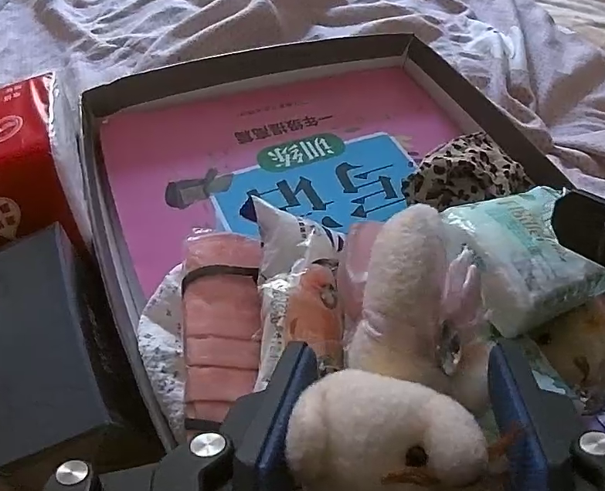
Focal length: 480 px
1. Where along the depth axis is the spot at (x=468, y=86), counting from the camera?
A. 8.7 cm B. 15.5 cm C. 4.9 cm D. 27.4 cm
D.
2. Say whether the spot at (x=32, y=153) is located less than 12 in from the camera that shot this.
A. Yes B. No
A.
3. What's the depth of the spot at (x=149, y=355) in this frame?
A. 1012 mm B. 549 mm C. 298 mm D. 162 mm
D.
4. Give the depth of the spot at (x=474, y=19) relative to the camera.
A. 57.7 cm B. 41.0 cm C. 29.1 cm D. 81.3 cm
B.
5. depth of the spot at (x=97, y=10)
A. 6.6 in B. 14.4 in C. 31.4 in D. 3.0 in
B.
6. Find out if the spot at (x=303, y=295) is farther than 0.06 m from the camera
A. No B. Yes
B.
